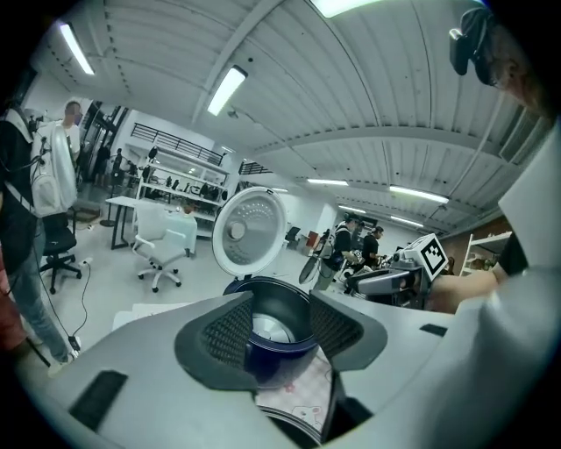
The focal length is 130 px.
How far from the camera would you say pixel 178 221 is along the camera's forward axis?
5.762 ft

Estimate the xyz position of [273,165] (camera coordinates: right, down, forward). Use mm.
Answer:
(-223, -2116, 4263)

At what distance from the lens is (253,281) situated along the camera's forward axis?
1.242 feet

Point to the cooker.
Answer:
(271, 326)

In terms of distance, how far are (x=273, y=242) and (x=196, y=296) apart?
153.2 centimetres

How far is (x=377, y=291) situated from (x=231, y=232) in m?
0.33

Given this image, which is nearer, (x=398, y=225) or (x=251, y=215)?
(x=251, y=215)

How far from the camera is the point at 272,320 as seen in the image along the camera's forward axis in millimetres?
380

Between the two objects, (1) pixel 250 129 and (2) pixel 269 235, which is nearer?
(2) pixel 269 235

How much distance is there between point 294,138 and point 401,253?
311.9cm

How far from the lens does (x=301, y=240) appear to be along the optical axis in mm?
4966

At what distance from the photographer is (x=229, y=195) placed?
11.031ft

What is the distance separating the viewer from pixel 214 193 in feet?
9.55

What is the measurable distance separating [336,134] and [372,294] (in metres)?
2.52

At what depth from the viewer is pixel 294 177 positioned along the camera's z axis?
4.79 meters

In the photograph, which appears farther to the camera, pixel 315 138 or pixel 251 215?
pixel 315 138

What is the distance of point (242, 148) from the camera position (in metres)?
3.51

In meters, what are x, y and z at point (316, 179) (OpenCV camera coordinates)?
(1.043, -1.386, 3.618)
